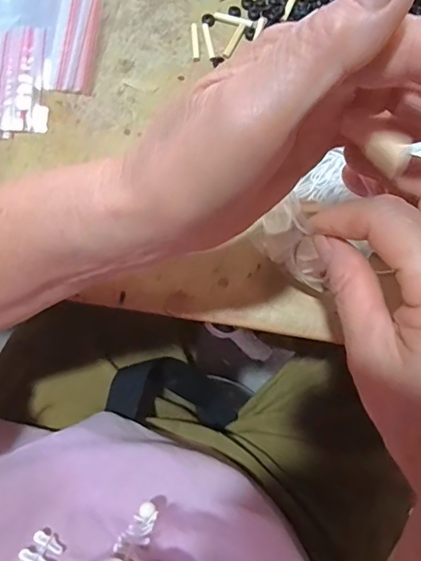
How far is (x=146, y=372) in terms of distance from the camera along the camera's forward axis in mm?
436

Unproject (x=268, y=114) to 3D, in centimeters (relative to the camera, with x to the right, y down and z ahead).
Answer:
(1.6, -4.7, 13.1)

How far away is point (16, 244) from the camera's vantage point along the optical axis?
0.640ft

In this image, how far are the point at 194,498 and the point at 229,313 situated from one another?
12.7 cm

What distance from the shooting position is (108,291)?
33.7cm

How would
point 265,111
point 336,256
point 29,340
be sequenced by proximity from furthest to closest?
point 29,340 → point 336,256 → point 265,111

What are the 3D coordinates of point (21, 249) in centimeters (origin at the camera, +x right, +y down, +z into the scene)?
(-7.4, -1.3, 19.6)

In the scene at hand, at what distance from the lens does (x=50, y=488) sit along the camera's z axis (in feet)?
0.932

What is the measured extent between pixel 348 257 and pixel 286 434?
1.050ft

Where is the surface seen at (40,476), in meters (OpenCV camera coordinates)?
(-0.092, 0.106, 0.285)

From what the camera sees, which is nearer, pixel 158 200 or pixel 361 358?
pixel 158 200

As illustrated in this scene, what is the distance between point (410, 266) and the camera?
0.555 feet

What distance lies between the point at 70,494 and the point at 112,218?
18.8 centimetres

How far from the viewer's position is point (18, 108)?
356mm

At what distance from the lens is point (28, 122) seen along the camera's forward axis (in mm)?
358

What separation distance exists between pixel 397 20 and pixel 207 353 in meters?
0.967

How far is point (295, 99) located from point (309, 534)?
41.2 centimetres

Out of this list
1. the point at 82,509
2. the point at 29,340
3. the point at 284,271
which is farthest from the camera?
the point at 29,340

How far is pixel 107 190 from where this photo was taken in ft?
0.560

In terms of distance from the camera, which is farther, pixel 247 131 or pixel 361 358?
pixel 361 358

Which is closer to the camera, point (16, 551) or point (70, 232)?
point (70, 232)

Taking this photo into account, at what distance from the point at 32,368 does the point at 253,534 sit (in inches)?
9.22

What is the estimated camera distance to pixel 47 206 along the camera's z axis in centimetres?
18.4
